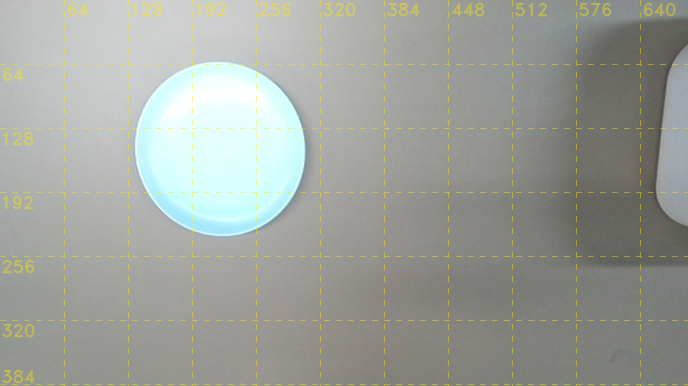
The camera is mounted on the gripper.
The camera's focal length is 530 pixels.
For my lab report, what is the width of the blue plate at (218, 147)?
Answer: 7 inches.
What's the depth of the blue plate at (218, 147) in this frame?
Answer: 23 inches.
